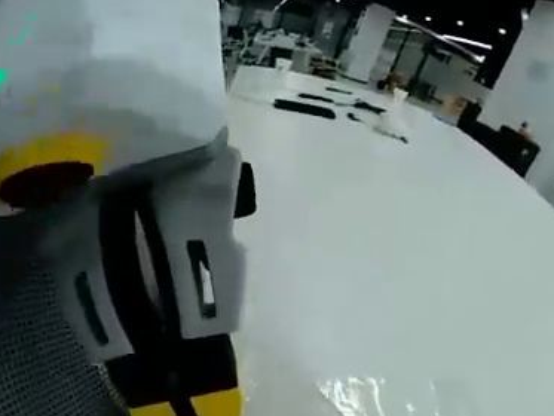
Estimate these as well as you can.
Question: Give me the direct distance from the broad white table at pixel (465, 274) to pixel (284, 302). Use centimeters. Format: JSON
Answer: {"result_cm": 25.8}

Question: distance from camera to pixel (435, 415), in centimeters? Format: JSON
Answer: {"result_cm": 18.4}

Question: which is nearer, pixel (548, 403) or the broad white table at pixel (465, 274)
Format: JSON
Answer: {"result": "pixel (548, 403)"}

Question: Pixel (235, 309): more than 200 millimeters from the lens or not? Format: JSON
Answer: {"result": false}

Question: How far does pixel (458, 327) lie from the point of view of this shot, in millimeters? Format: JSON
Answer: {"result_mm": 270}

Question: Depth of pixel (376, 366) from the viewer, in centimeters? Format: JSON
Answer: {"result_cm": 22.1}

